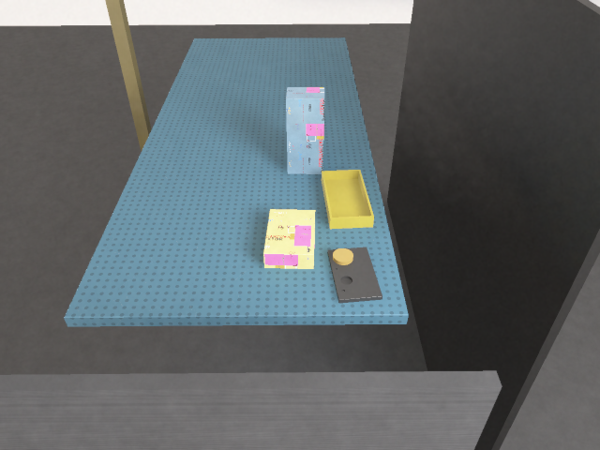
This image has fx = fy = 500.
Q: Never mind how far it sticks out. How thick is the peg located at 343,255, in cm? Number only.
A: 4.4
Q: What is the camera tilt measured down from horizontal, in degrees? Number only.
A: 39
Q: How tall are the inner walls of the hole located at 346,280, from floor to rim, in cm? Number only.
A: 0.7
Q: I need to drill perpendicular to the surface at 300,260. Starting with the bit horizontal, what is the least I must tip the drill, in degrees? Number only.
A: 0
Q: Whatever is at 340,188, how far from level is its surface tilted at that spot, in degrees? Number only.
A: 0
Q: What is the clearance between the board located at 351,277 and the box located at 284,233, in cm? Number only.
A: 2.9
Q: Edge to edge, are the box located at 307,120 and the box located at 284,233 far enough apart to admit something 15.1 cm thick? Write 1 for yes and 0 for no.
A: 1
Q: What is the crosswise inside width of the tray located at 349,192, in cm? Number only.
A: 9.2
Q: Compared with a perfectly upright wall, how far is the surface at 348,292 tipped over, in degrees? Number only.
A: 89
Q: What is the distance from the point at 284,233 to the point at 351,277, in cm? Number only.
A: 17.4
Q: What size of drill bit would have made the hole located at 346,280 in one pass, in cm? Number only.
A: 2.5
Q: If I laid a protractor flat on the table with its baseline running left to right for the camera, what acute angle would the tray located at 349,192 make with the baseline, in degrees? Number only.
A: 86
